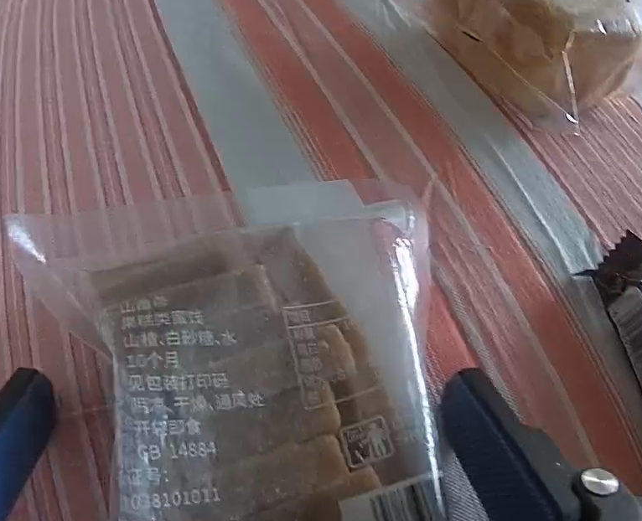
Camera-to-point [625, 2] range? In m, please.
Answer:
Around 0.158 metres.
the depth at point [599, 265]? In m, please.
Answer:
Around 0.146 metres.
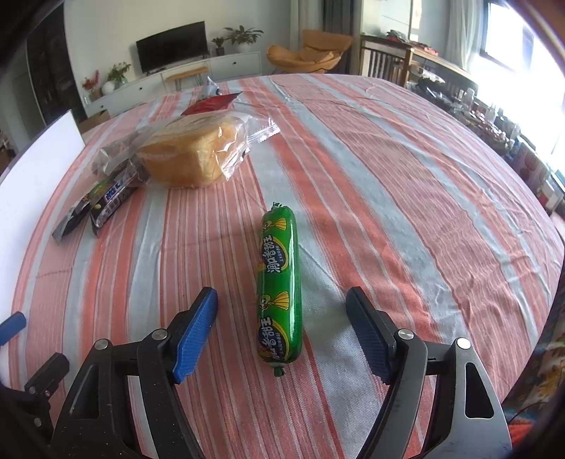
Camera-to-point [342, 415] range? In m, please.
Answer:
Around 0.079 metres.
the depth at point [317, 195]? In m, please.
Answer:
Around 0.174 metres.
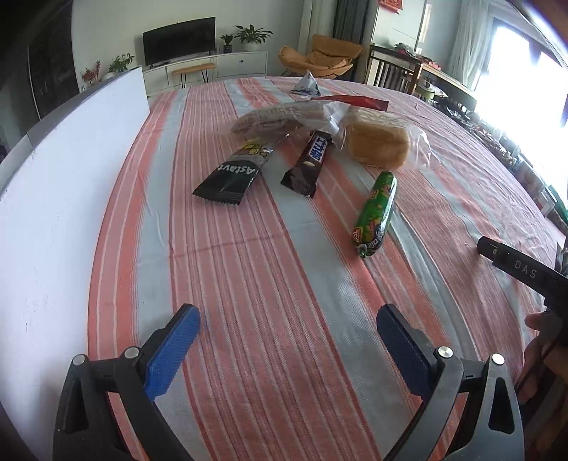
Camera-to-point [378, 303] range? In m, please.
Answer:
Around 0.126 metres.
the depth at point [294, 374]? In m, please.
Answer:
Around 0.100 metres.
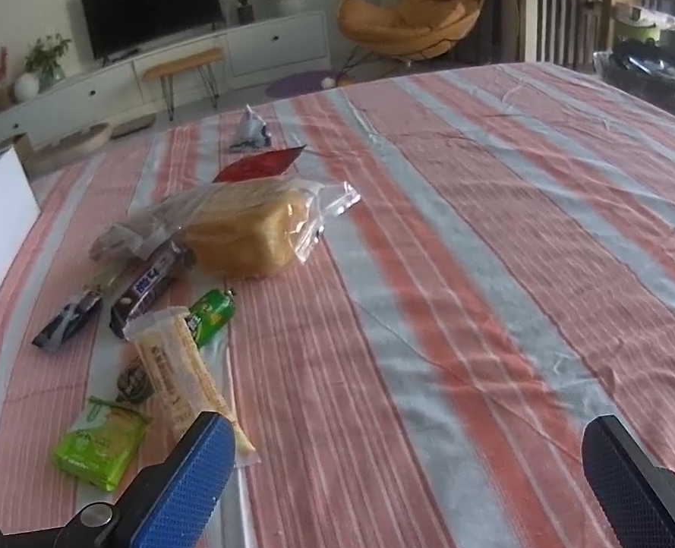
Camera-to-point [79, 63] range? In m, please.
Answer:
Around 2.510 metres.
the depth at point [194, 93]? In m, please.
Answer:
Around 2.652 metres.
